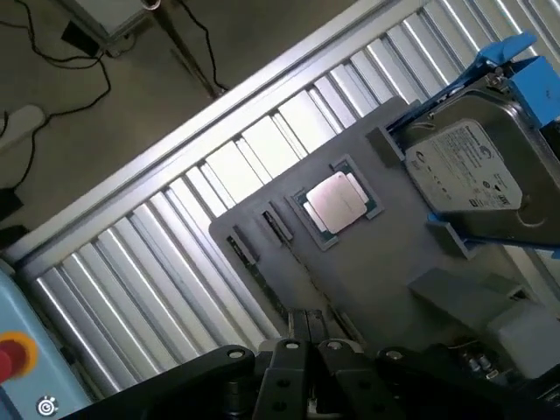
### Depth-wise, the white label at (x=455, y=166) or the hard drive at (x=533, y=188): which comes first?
The hard drive

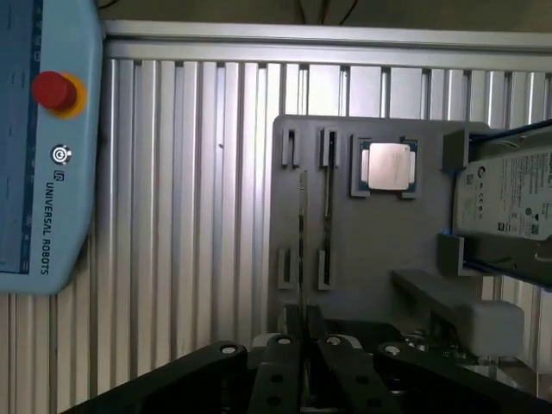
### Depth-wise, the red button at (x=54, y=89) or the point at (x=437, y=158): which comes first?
The red button at (x=54, y=89)

